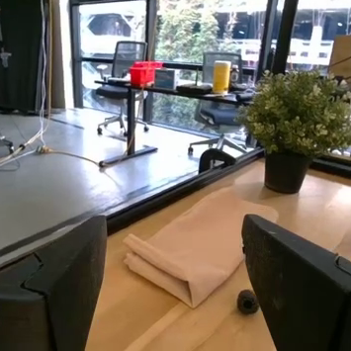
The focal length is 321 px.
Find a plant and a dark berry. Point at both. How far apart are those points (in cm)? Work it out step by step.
Plant: pixel (302, 120), depth ≈ 51.6 cm
Dark berry: pixel (248, 302), depth ≈ 32.1 cm
Difference across the image ≈ 26.3 cm
Depth difference = 51.6 − 32.1 = 19.5 cm
Total distance = √(difference across the image² + depth difference²) = √(26.3² + 19.5²) = 32.7 cm
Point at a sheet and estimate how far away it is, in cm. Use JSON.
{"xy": [200, 248], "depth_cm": 40.7}
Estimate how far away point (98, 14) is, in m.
4.255
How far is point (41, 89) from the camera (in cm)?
405.1
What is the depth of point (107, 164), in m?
2.952
